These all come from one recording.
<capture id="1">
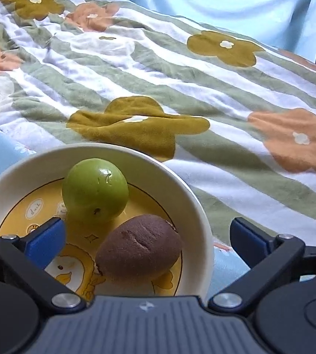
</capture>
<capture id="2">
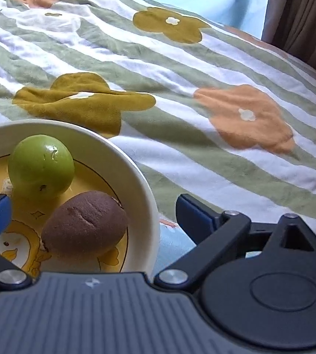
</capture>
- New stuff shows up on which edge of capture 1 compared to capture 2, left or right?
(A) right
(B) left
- B
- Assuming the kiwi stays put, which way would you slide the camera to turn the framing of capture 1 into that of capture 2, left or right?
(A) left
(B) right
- B
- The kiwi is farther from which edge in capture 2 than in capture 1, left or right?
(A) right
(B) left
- A
